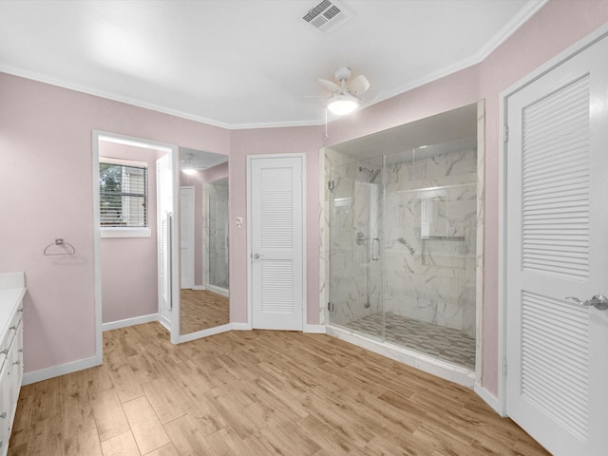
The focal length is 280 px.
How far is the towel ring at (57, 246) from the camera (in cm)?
249.1
